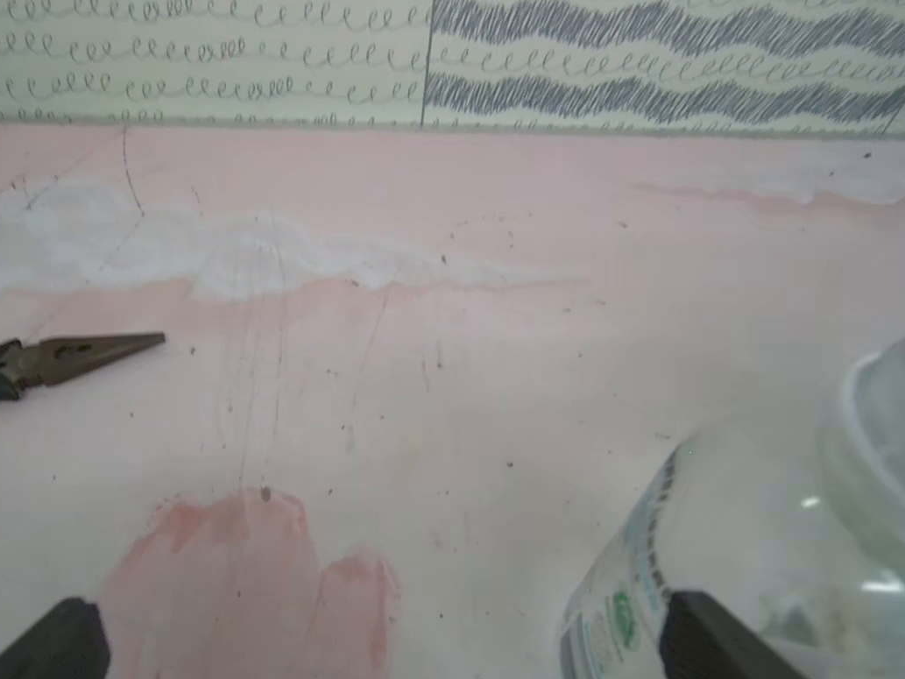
### How far is the shorter bottle at column 894, row 521 from where the picture was taken? A rough figure will do.
96 millimeters.

### How far should the end effector advance along its axis to be level with the pliers? A rough figure will do.
167 millimeters.

### Which way should you move, and how far in each direction, so you point directly at the shorter bottle at column 894, row 521? A rough figure will do.
Right by 83 millimeters, then up by 13 millimeters.

